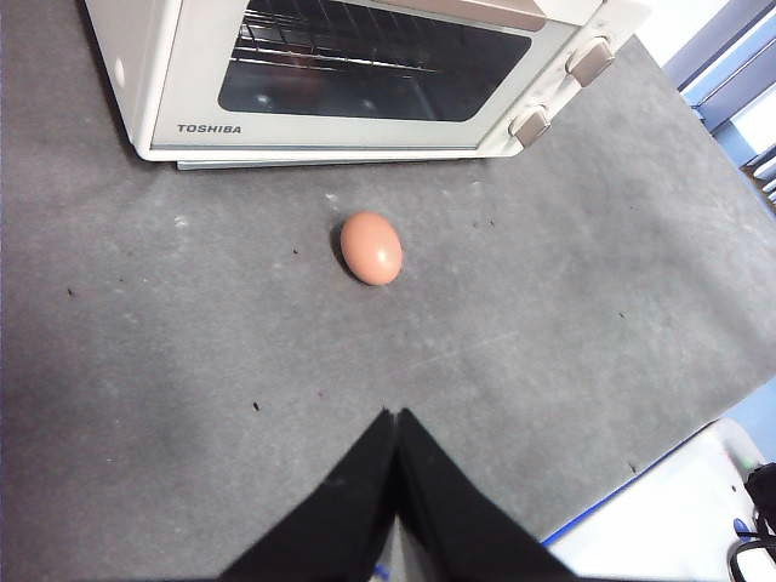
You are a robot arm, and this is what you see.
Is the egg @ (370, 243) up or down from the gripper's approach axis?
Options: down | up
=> down
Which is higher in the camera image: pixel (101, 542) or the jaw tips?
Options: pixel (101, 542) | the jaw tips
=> the jaw tips
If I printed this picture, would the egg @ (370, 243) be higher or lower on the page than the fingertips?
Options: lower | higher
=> higher
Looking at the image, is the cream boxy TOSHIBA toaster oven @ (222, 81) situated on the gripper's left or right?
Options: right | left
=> left
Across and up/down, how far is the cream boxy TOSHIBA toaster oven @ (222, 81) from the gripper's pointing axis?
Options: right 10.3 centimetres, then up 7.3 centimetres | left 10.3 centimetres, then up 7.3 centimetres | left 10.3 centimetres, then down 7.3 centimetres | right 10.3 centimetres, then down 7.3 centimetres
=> left 10.3 centimetres, then up 7.3 centimetres
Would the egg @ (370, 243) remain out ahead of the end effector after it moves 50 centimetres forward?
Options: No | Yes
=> No
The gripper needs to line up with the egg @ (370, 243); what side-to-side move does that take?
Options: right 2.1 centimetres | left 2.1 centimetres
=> left 2.1 centimetres
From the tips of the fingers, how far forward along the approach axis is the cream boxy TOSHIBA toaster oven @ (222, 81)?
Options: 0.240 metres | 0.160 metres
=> 0.240 metres
